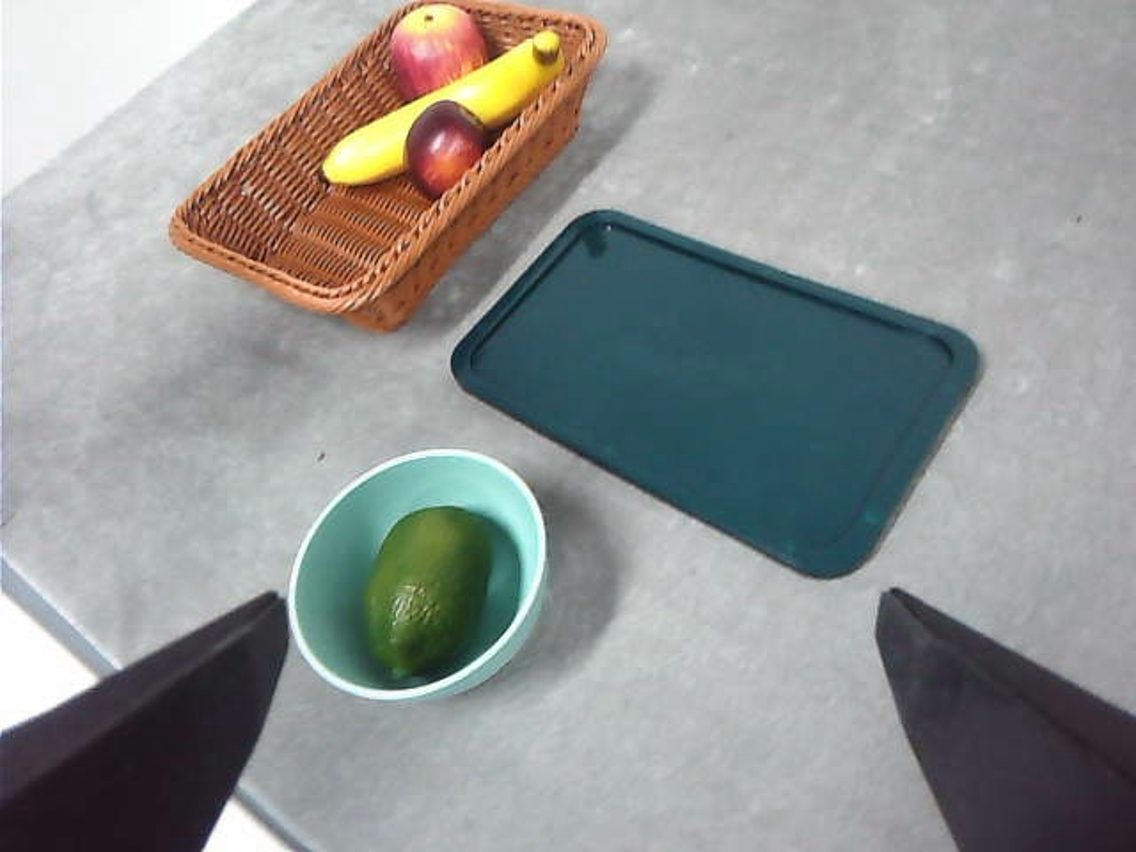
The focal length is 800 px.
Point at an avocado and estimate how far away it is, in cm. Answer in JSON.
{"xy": [428, 588], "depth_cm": 36.1}
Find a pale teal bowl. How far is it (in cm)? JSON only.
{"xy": [329, 535], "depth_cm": 38.2}
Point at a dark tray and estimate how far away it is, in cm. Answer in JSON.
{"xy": [719, 380], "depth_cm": 44.3}
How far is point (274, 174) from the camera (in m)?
0.573
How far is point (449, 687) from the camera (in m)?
0.330
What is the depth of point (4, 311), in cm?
62.1
